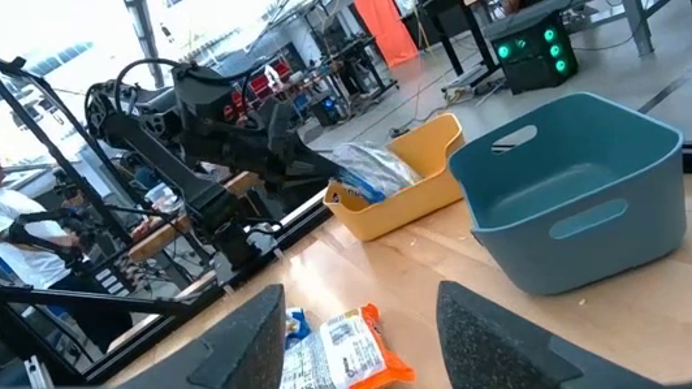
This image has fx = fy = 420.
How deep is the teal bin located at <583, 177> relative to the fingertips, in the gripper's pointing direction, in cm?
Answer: About 32.8 centimeters, forward only.
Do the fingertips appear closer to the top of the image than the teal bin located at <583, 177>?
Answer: No.
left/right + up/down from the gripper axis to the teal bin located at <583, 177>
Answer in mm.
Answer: Go 259 millimeters to the right and 42 millimeters down.
